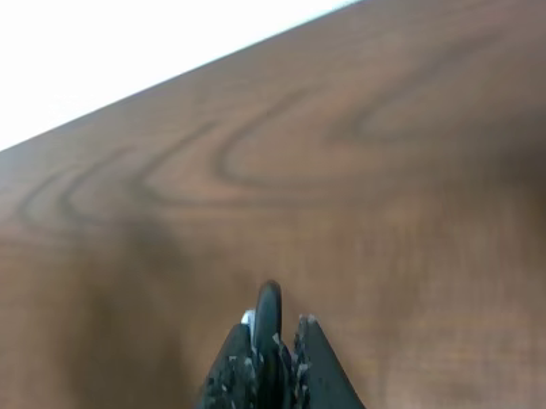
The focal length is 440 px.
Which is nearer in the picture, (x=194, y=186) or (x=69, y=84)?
(x=194, y=186)

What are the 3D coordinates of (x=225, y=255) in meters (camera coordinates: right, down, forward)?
(-0.033, 0.036, 0.306)

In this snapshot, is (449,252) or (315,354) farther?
(449,252)

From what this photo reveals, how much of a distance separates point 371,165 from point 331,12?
13.4cm

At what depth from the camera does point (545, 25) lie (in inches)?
9.37

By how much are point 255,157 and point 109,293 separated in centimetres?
16.9

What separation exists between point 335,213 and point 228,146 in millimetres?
112

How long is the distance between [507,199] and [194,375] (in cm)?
21.5

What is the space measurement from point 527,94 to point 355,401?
22.4 centimetres

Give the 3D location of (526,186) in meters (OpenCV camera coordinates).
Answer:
(0.124, -0.009, 0.217)

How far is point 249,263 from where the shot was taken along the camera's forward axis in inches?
11.54

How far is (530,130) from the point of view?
0.737 ft

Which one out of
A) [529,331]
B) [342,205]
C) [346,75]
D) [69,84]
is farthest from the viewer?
[69,84]

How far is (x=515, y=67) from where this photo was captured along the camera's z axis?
9.43 inches

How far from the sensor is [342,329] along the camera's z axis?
0.244 meters

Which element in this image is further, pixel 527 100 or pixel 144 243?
pixel 144 243

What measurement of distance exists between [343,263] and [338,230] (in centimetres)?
2.1

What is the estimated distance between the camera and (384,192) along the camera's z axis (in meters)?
0.258

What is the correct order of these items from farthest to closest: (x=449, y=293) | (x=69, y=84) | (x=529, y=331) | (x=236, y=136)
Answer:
1. (x=69, y=84)
2. (x=236, y=136)
3. (x=449, y=293)
4. (x=529, y=331)

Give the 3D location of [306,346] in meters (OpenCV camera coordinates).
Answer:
(0.006, 0.027, 0.082)

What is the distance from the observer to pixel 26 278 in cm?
44.0

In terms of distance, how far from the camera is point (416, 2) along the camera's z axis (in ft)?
0.945

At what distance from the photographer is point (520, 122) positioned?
0.228m
